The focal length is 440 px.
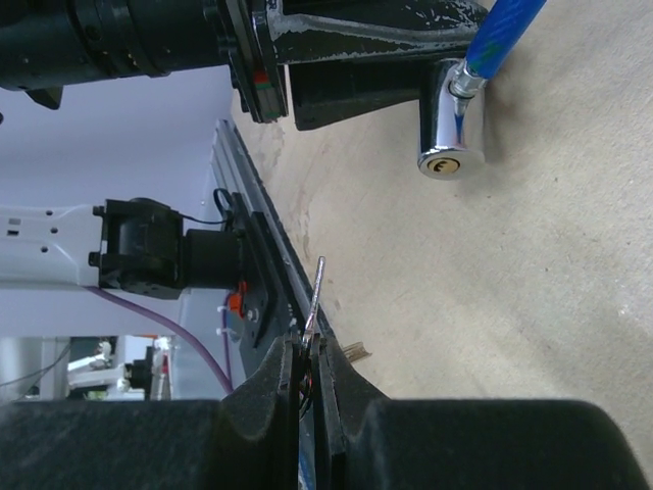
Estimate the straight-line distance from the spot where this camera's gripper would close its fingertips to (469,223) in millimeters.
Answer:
89

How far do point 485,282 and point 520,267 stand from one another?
1.9 centimetres

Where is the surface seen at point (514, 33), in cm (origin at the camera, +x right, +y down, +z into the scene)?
(5.5, -6.2, 13.0)

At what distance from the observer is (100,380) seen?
5.166 feet

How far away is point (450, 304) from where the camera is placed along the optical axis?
0.199 m

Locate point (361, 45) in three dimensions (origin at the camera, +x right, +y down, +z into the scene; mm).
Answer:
(12, -71, 158)

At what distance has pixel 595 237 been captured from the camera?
14.1 cm

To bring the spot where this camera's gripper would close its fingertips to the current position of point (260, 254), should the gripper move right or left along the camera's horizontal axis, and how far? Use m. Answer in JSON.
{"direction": "left", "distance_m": 0.058}

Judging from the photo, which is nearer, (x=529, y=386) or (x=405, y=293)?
(x=529, y=386)

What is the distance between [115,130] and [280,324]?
44.5 cm

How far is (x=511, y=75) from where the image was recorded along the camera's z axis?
0.176 meters

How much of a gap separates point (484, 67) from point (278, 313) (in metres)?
0.283

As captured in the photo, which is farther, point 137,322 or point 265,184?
point 137,322

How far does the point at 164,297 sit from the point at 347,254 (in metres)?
0.232

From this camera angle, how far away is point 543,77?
162mm

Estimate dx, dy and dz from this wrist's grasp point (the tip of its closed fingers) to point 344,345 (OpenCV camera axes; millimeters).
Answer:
(17, 37, 139)

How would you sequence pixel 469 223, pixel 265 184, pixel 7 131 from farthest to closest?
pixel 7 131 → pixel 265 184 → pixel 469 223

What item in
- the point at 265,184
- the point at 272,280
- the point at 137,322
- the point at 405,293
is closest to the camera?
the point at 405,293

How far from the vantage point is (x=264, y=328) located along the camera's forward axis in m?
0.406

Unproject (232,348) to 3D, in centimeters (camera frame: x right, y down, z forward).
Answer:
(-11.2, 12.2, 51.7)

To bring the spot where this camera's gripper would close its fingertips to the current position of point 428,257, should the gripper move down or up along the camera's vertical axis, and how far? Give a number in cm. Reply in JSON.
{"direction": "up", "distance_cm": 2.2}

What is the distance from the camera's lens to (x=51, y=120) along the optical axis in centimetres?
60.5

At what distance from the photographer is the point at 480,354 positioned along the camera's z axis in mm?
181

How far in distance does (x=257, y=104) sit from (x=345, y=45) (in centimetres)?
5.0

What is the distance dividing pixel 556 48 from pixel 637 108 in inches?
1.60

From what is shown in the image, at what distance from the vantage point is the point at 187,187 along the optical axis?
0.731m

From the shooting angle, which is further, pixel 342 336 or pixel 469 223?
pixel 342 336
